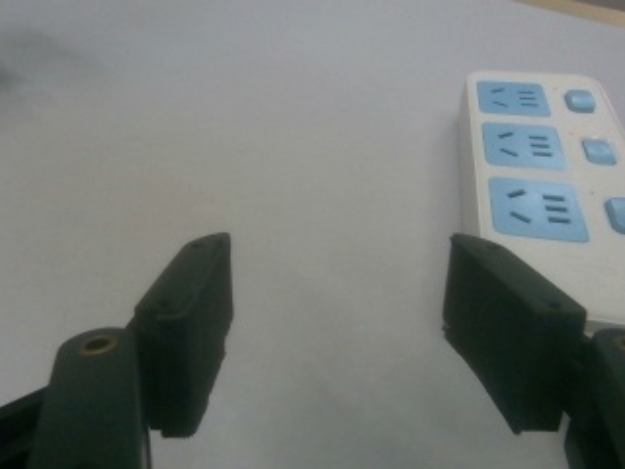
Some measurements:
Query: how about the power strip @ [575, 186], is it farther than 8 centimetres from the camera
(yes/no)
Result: yes
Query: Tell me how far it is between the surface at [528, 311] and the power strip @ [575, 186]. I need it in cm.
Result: around 13.2 centimetres
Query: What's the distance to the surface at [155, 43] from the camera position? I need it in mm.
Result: around 344 millimetres
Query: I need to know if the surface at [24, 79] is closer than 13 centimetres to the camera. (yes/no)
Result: no
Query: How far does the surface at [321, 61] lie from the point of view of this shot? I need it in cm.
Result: around 31.4 centimetres
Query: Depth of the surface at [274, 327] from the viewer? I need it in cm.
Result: around 16.9 centimetres
